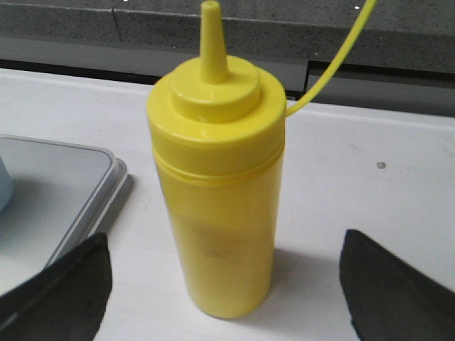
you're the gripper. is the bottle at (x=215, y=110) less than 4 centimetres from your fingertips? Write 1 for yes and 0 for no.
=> 0
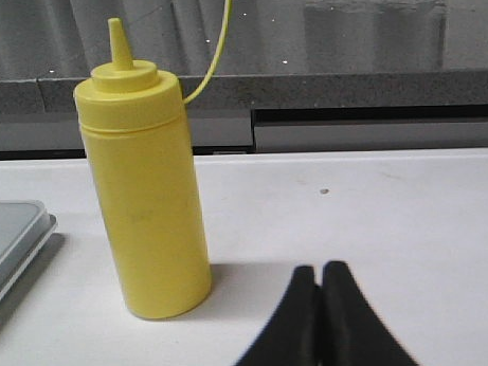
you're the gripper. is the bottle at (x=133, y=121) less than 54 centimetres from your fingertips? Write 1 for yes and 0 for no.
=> 1
